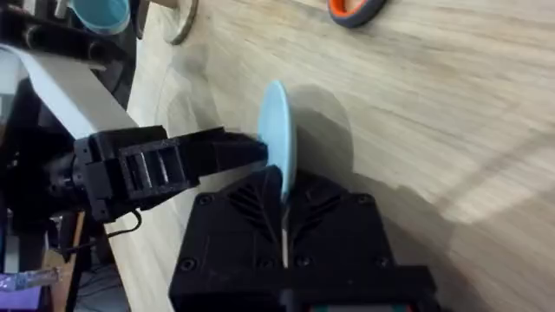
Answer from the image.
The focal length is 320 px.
how far is it the point at (86, 236) to the point at (156, 223)
[a] 0.916 meters [b] 0.620 meters
[a]
Which is closest to the camera between the point at (231, 123) and the point at (513, 145)?
[a] the point at (513, 145) [b] the point at (231, 123)
[a]
Identify the one closer to the camera: the point at (433, 168) or the point at (86, 236).
[a] the point at (433, 168) [b] the point at (86, 236)
[a]
Please verify whether the lens is less than 0.4 meters from the point at (292, 19).
[a] No [b] Yes
[b]
Say how far the point at (30, 282) is from the point at (292, 19).
[a] 1.485 meters [b] 3.225 meters
[a]
What's the range from the camera to the point at (30, 282)?
[a] 3.100 meters [b] 1.935 meters [c] 1.208 meters
[c]
